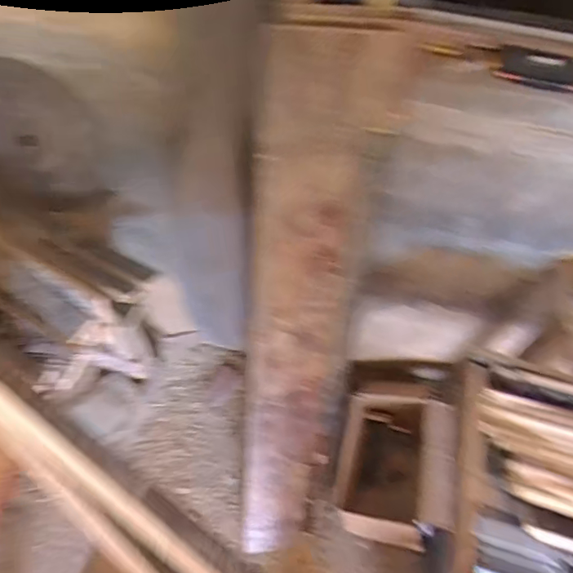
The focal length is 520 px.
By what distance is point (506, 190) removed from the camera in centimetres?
83.7

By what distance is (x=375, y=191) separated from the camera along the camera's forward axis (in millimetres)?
653

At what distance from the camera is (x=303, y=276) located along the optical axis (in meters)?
0.738

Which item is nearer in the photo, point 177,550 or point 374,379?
point 177,550

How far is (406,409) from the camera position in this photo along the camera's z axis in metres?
1.305

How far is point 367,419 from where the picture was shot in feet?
4.590

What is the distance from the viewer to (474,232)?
1003 millimetres

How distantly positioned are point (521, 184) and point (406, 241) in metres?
0.267

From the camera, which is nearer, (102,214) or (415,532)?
(102,214)

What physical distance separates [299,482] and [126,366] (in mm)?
524

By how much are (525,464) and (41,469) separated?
2.188ft

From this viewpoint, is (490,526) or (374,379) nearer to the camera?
(490,526)

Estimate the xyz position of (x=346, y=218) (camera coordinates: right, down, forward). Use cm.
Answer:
(7.8, -8.8, 67.0)

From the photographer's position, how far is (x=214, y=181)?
0.824m

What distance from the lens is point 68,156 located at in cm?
92.5

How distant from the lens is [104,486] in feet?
1.185

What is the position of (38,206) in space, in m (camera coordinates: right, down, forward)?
(-0.467, -0.152, 0.975)

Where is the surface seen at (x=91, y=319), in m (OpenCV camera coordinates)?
(-0.312, 0.053, 0.826)

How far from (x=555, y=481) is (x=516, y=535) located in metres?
0.100

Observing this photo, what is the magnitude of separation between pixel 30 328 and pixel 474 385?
0.723m

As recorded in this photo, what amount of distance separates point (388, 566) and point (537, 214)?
2.923 feet

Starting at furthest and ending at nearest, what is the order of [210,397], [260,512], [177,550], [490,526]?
1. [210,397]
2. [260,512]
3. [490,526]
4. [177,550]

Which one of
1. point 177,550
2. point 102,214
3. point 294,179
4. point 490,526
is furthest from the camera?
point 102,214
